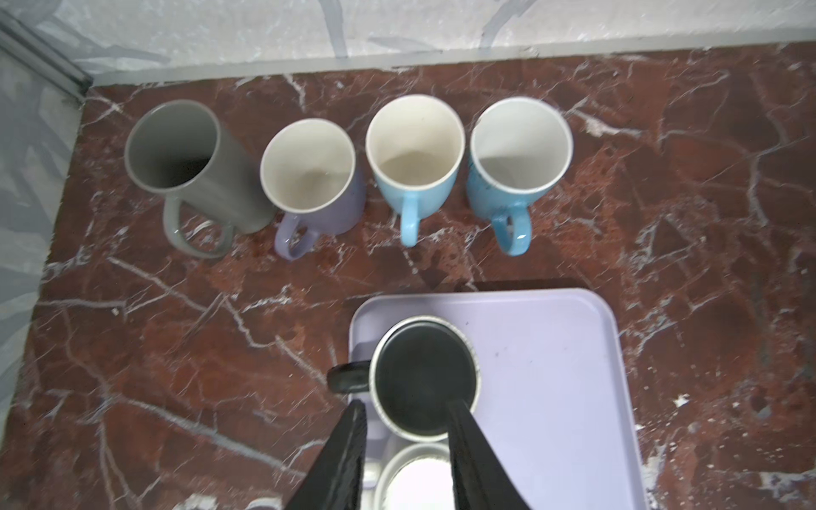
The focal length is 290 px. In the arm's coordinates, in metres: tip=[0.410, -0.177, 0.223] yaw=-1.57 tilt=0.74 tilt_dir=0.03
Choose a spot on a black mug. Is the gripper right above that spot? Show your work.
Black mug: pixel (420, 372)
Going straight down, the gripper lands at: (408, 376)
Error right in the picture ≈ 0.009 m
Error up in the picture ≈ 0.002 m
Picture right, in the arm's axes = (cos(yaw), sin(yaw)) = (cos(-1.57), sin(-1.57)) = (0.001, -1.000)
Picture up, in the arm's axes = (-sin(yaw), cos(yaw)) = (1.000, 0.001)
Move = error right × picture right + error up × picture up = 0.009 × (0.001, -1.000) + 0.002 × (1.000, 0.001) = (0.002, -0.009) m
New position = tip + move = (0.410, -0.177) + (0.002, -0.009) = (0.412, -0.186) m
Distance to move = √(0.002² + (-0.009)²) = 0.009 m
Lined up (within 0.02 m)? 0.009 < 0.02, so yes
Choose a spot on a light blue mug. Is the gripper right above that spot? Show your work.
Light blue mug: pixel (522, 135)
Going straight down, the gripper lands at: (408, 376)
Error right in the picture ≈ 0.107 m
Error up in the picture ≈ 0.190 m
Picture right, in the arm's axes = (cos(yaw), sin(yaw)) = (cos(-1.57), sin(-1.57)) = (0.001, -1.000)
Picture up, in the arm's axes = (-sin(yaw), cos(yaw)) = (1.000, 0.001)
Move = error right × picture right + error up × picture up = 0.107 × (0.001, -1.000) + 0.190 × (1.000, 0.001) = (0.190, -0.107) m
New position = tip + move = (0.410, -0.177) + (0.190, -0.107) = (0.600, -0.284) m
Distance to move = √(0.190² + (-0.107)²) = 0.218 m
Lined up (within 0.02 m)? 0.218 ≥ 0.02, so no
